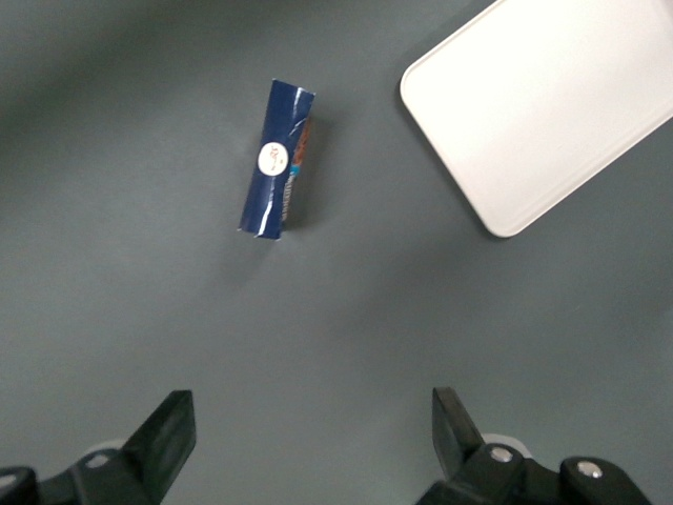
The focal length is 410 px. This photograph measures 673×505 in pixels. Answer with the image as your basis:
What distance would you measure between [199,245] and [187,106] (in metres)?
0.163

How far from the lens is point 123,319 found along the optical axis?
1.690 feet

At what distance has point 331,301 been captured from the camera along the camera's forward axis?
52.4 centimetres

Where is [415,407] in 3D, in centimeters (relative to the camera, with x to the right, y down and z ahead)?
(10.4, 20.4, 55.4)

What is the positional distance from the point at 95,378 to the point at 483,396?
51.5 cm

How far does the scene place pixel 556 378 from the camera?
0.552 meters

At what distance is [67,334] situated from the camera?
20.32 inches

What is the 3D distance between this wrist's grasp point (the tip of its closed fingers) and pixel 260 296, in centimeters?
36.5

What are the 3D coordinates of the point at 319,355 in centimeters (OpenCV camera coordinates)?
(-2.7, 12.7, 53.6)

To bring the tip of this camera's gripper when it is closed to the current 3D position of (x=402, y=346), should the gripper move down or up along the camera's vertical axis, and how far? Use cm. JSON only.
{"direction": "down", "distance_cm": 6.5}

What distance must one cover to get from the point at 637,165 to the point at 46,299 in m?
0.763

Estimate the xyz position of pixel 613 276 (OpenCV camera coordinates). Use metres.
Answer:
(0.362, 0.024, 0.536)

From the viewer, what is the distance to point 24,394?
527mm

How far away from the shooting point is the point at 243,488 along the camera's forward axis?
1.852 feet

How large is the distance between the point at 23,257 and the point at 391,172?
1.518 feet

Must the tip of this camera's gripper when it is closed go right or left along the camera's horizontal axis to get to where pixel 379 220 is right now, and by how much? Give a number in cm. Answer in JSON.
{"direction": "right", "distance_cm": 6.2}

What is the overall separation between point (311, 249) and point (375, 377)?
19.1 cm

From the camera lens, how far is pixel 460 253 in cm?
52.1

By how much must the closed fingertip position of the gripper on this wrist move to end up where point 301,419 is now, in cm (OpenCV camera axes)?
(-3.9, 16.6, 38.7)

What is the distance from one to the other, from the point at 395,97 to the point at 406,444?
0.456 m

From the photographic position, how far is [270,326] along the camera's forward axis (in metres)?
0.526

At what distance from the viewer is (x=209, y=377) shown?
53.4 cm
